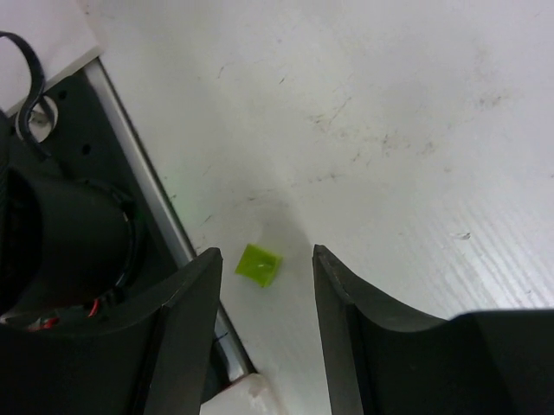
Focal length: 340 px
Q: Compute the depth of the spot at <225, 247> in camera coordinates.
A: Roughly 176 mm.
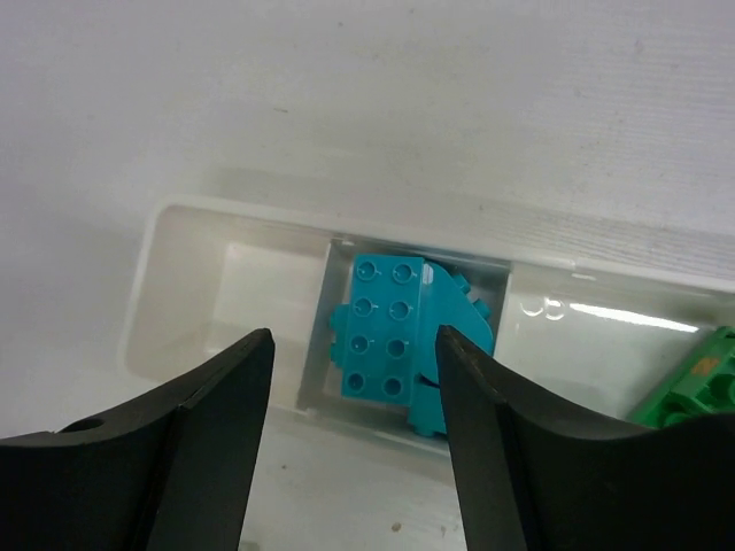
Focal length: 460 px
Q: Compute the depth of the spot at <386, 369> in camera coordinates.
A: Roughly 193 mm.
